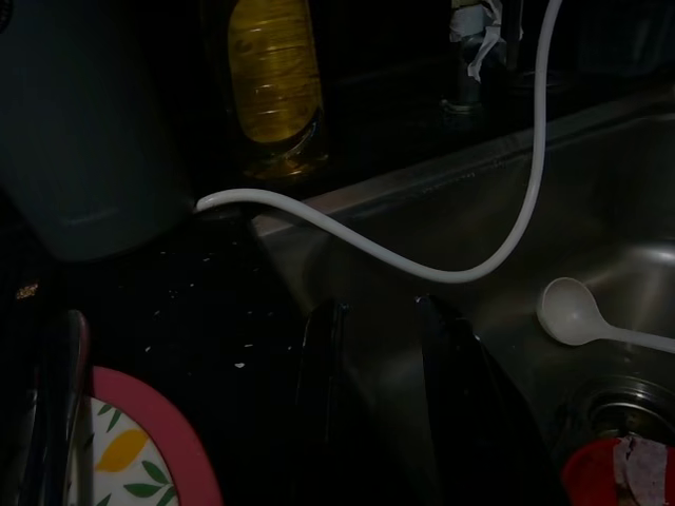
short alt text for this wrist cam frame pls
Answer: Dim kitchen sink and dark countertop
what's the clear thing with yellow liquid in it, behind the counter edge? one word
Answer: Bottle
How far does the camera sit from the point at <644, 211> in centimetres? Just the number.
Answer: 47.3
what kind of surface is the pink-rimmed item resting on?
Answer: It's on a dark, speckled countertop.
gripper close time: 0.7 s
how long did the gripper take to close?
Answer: The gripper took 0.7 s to close.
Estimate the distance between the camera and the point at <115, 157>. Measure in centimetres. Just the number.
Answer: 24.9
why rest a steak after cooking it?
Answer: So it keeps its juices
